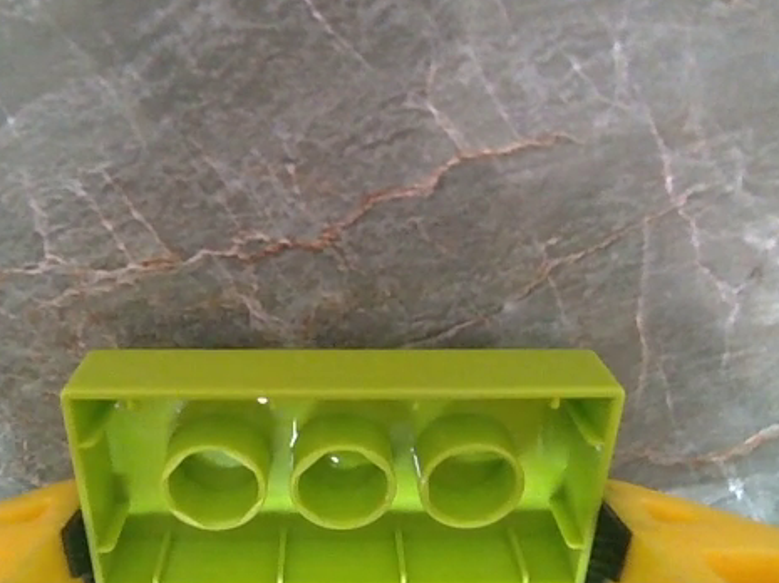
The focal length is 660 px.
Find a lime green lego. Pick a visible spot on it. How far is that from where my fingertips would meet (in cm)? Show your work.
Where the fingertips would meet: pixel (346, 510), depth ≈ 9.3 cm
Lime green lego: pixel (242, 471), depth ≈ 8.4 cm
Forward = object depth - fingertip depth = 8.4 - 9.3 = -0.9 cm
Right of the fingertips ≈ -1.3 cm
Down from the fingertips ≈ -0.9 cm
Distance = √(forward² + right² + down²) = √((-0.9)² + (-1.3)² + (-0.9)²) = 1.8 cm
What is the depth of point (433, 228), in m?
0.08
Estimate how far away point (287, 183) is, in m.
0.08
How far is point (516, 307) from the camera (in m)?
0.09
